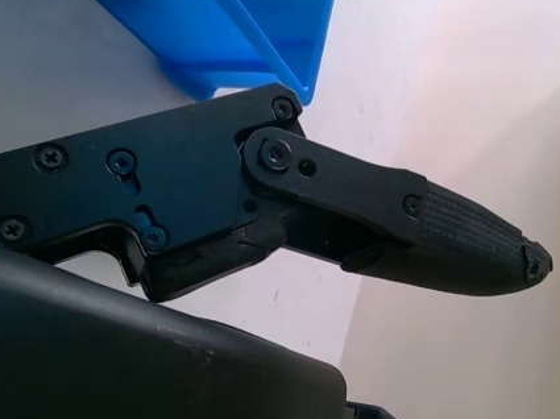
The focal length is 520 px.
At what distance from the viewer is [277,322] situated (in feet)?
1.403

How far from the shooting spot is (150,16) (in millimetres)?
239

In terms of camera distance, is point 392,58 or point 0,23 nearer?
point 0,23

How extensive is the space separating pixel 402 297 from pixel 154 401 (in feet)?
2.486

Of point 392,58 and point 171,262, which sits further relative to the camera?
point 392,58

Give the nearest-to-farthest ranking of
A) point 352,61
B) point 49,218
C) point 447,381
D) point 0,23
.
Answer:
point 49,218, point 0,23, point 352,61, point 447,381

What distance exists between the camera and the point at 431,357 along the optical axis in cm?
73.0

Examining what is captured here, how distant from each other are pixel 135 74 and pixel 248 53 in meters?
0.061

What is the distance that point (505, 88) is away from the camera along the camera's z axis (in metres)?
0.881

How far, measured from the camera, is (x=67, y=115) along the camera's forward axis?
231mm

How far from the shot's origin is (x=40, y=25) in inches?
8.61

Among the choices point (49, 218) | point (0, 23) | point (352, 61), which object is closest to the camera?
point (49, 218)

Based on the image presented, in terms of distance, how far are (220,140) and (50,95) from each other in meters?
0.167

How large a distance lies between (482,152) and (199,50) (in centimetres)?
70.5

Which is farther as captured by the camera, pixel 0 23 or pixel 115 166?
pixel 0 23

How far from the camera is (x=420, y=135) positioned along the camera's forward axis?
0.898 metres

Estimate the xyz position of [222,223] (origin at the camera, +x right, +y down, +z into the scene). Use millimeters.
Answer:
(-9, 2, 82)

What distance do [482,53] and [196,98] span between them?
77.4cm

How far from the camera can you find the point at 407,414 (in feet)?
2.330

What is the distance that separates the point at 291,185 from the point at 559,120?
2.899ft

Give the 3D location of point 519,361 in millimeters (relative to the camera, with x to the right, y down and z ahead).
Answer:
(332, 210, 685)

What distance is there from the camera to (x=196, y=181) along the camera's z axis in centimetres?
8.2

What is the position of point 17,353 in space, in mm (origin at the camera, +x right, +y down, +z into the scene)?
(-28, 15, 56)
